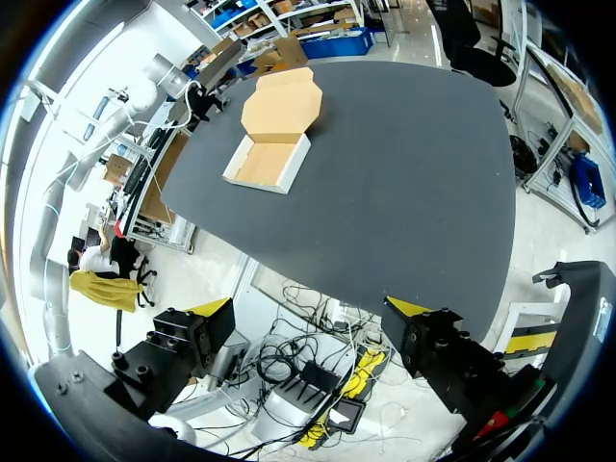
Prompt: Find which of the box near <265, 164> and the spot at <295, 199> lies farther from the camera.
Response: The box near <265, 164>.

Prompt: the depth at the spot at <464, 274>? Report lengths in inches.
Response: 9.9 inches.

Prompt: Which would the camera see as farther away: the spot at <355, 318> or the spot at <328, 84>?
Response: The spot at <355, 318>.

